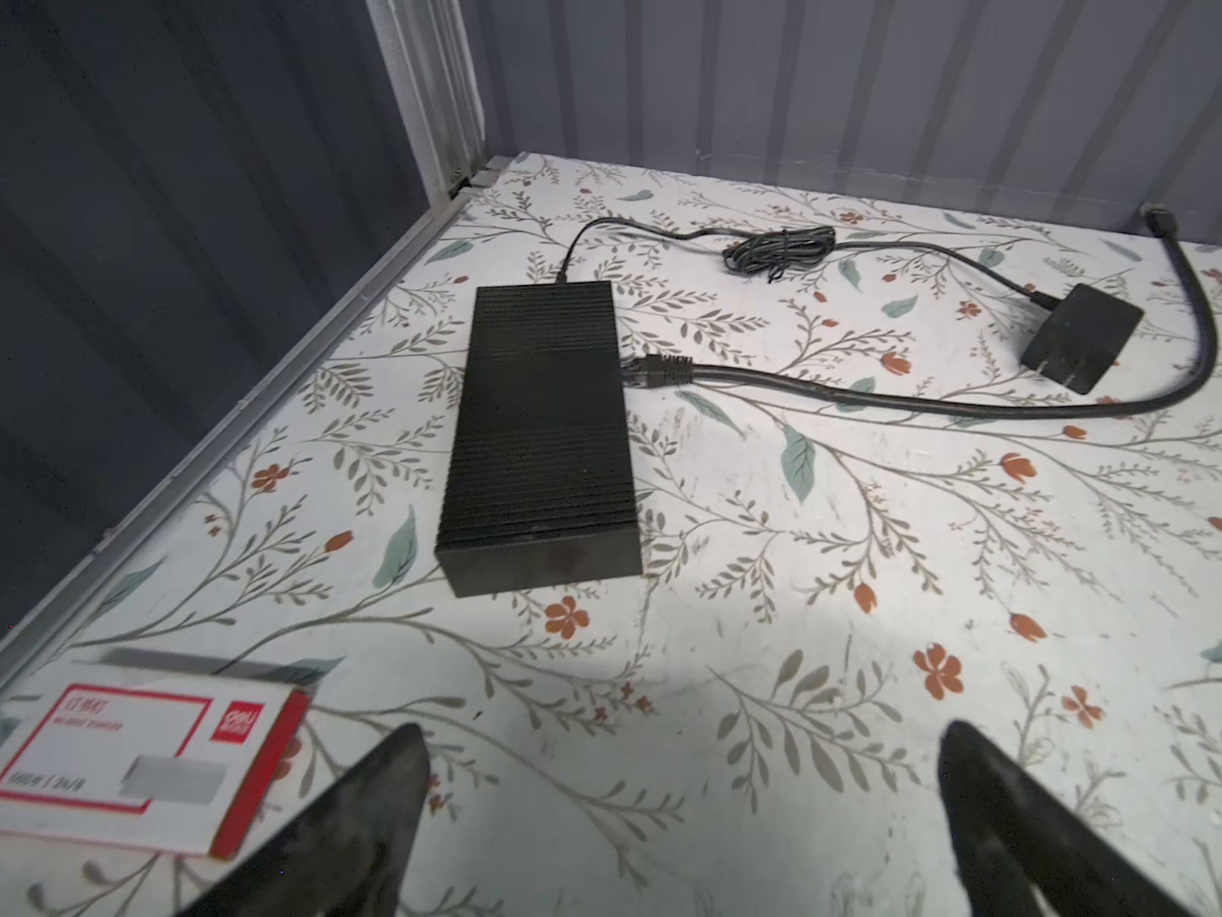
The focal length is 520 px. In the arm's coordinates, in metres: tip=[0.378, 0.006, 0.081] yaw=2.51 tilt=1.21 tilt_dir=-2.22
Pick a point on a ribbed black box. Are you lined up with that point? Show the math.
Ribbed black box: pixel (543, 429)
Going straight down, the gripper lands at: (673, 828)
Error right in the image ≈ -0.050 m
Error up in the image ≈ 0.116 m
Image right, in the arm's axes = (cos(yaw), sin(yaw)) = (cos(2.51), sin(2.51)) = (-0.807, 0.590)
Image up, in the arm's axes = (-sin(yaw), cos(yaw)) = (-0.590, -0.807)
Move = error right × image right + error up × image up = -0.050 × (-0.807, 0.590) + 0.116 × (-0.590, -0.807) = (-0.028, -0.123) m
New position = tip + move = (0.378, 0.006) + (-0.028, -0.123) = (0.350, -0.117) m
Length of the move = √((-0.028)² + (-0.123)²) = 0.126 m
Lined up (within 0.02 m)? 0.126 ≥ 0.02, so no
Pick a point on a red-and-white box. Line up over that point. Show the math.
Red-and-white box: pixel (138, 755)
Going straight down, the gripper lands at: (673, 828)
Error right in the image ≈ -0.148 m
Error up in the image ≈ 0.016 m
Image right, in the arm's axes = (cos(yaw), sin(yaw)) = (cos(2.51), sin(2.51)) = (-0.807, 0.590)
Image up, in the arm's axes = (-sin(yaw), cos(yaw)) = (-0.590, -0.807)
Move = error right × image right + error up × image up = -0.148 × (-0.807, 0.590) + 0.016 × (-0.590, -0.807) = (0.110, -0.100) m
New position = tip + move = (0.378, 0.006) + (0.110, -0.100) = (0.488, -0.094) m
Length of the move = √(0.110² + (-0.100)²) = 0.149 m
Lined up to begin with (within 0.02 m)? 0.149 ≥ 0.02, so no
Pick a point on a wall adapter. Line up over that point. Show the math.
Wall adapter: pixel (1080, 333)
Going straight down, the gripper lands at: (673, 828)
Error right in the image ≈ 0.197 m
Error up in the image ≈ 0.181 m
Image right, in the arm's axes = (cos(yaw), sin(yaw)) = (cos(2.51), sin(2.51)) = (-0.807, 0.590)
Image up, in the arm's axes = (-sin(yaw), cos(yaw)) = (-0.590, -0.807)
Move = error right × image right + error up × image up = 0.197 × (-0.807, 0.590) + 0.181 × (-0.590, -0.807) = (-0.266, -0.030) m
New position = tip + move = (0.378, 0.006) + (-0.266, -0.030) = (0.112, -0.024) m
Length of the move = √((-0.266)² + (-0.030)²) = 0.268 m
Lined up to begin with (within 0.02 m)? 0.268 ≥ 0.02, so no
